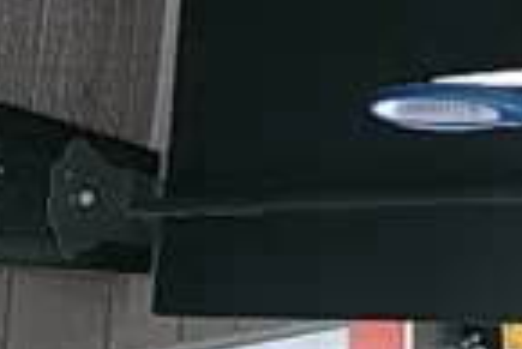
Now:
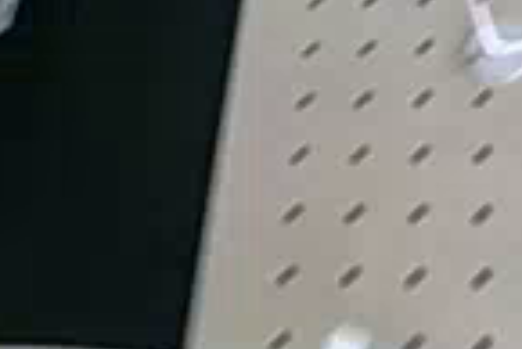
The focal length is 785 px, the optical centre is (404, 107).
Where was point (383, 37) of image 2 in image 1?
out of view
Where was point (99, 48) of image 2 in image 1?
out of view
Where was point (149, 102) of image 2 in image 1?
out of view
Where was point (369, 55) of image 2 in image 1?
out of view
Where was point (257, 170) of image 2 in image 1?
out of view
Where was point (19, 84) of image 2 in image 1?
out of view
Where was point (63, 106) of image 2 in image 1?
out of view
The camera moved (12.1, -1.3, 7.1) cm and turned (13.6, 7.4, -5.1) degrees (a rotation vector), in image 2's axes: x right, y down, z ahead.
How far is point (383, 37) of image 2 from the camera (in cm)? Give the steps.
Match in image 1: out of view, so can't triangulate
Depth by eye ≈ 39.6 cm
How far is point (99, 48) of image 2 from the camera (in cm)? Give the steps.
Match in image 1: out of view, so can't triangulate
Depth by eye ≈ 45.3 cm
